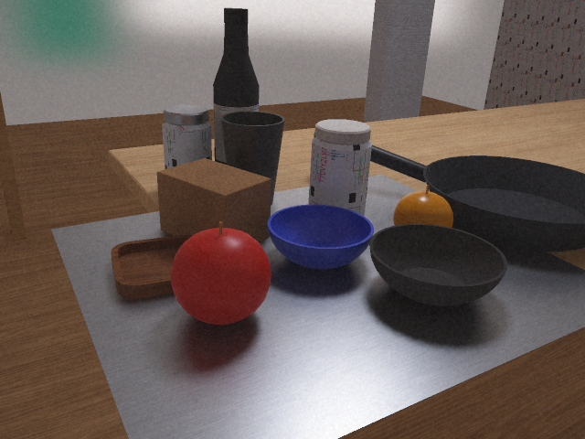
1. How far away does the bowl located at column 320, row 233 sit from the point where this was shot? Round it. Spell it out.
fifty-seven centimetres
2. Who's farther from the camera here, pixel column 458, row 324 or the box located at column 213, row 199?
the box located at column 213, row 199
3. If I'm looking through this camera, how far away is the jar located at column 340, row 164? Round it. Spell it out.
fifty-eight centimetres
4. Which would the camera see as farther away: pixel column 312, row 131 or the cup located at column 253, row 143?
pixel column 312, row 131
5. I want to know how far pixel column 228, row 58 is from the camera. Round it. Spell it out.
sixty-six centimetres
